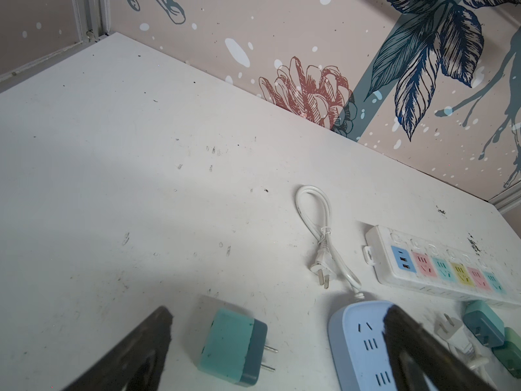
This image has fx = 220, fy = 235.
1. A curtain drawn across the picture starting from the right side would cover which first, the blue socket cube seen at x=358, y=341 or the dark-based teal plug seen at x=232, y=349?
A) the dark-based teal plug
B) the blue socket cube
B) the blue socket cube
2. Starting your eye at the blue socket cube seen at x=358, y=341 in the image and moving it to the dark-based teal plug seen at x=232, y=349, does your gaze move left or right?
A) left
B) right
A) left
